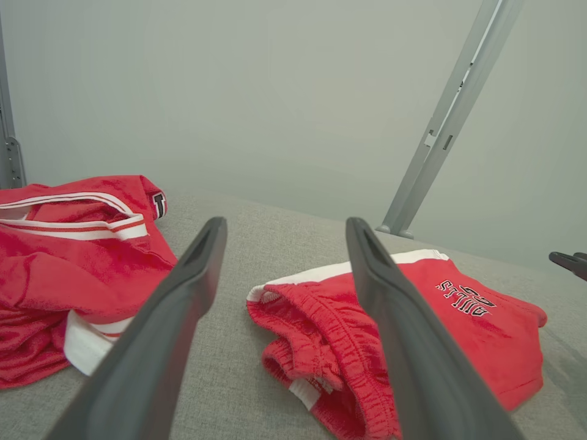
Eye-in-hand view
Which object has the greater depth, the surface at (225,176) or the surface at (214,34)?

The surface at (225,176)

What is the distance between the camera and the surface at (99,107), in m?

0.661 m

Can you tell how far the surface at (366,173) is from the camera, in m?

0.737 m

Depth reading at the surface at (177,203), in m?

0.397 m

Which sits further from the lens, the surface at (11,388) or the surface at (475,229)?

The surface at (475,229)

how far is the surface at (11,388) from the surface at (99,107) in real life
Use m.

0.678 m

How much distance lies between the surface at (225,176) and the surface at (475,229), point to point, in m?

0.670 m

